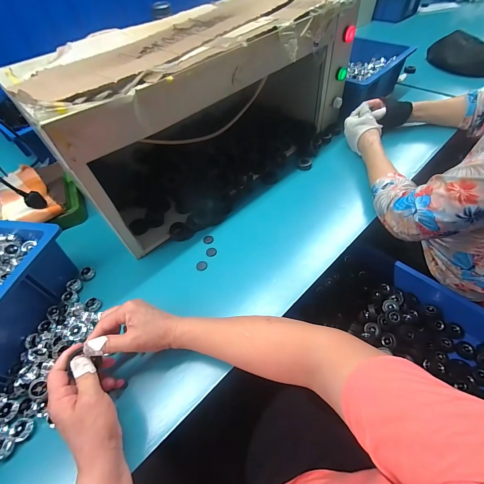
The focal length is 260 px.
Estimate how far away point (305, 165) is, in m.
0.642
